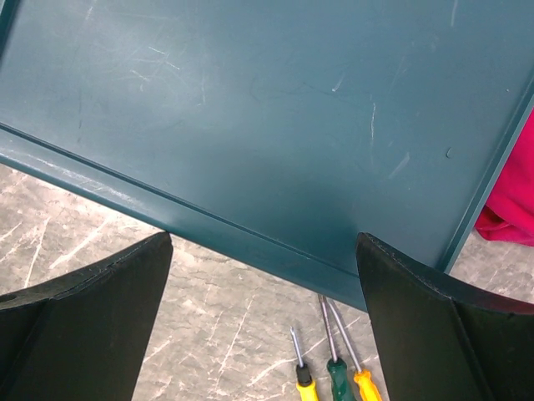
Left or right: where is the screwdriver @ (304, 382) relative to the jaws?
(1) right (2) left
1
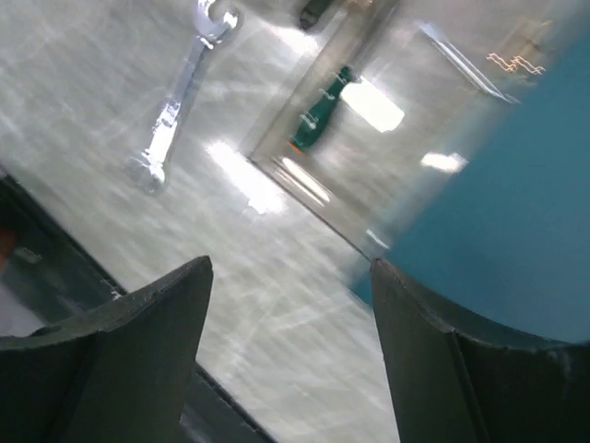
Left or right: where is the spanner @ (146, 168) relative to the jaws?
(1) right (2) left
2
